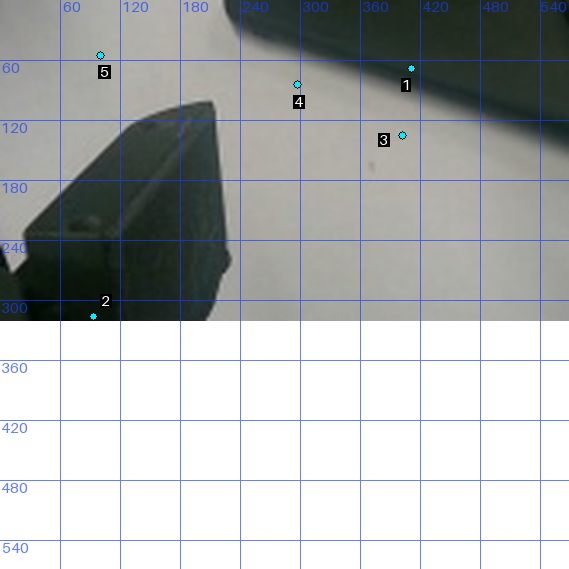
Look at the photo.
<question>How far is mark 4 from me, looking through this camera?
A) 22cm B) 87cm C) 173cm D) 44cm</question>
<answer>A)</answer>
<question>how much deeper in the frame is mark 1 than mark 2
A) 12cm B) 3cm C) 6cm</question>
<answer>A)</answer>
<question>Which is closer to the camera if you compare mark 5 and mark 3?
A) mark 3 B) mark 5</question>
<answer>A)</answer>
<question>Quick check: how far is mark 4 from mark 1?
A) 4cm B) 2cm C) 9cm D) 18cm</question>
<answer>A)</answer>
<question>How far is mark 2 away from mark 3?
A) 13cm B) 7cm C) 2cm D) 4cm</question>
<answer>A)</answer>
